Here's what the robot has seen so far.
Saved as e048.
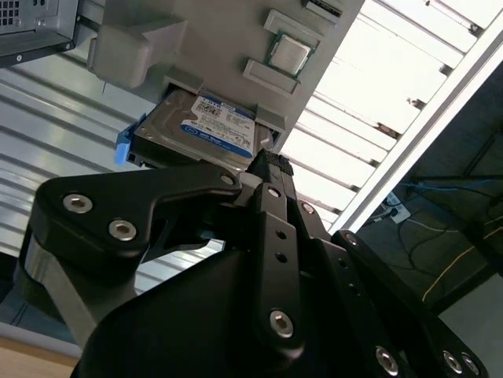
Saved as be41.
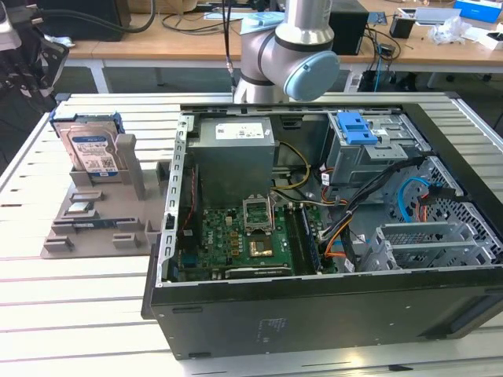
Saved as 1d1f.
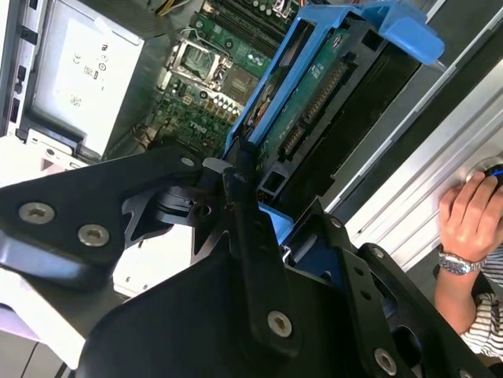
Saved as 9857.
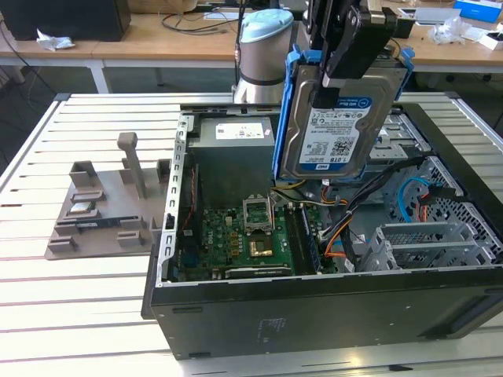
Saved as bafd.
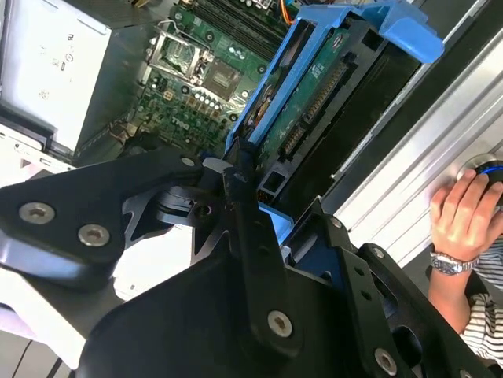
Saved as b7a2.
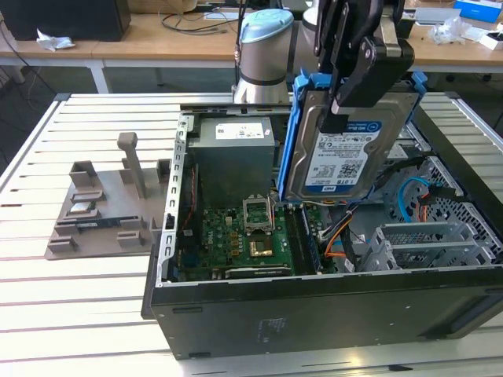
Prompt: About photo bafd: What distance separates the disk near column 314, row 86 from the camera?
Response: 124 mm

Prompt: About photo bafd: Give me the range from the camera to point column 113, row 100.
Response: 353 mm

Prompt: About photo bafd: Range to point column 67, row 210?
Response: 71 mm

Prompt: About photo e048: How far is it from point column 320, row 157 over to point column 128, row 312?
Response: 335 mm

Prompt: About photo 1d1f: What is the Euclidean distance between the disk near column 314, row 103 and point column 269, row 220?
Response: 52 mm

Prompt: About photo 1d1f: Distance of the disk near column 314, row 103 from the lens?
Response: 122 mm

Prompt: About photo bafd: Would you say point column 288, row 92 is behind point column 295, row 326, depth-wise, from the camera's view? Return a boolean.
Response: true

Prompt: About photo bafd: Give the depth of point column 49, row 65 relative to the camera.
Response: 273 mm

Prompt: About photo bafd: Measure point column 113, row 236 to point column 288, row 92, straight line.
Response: 104 mm

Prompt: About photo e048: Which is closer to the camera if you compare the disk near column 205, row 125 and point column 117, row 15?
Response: the disk near column 205, row 125

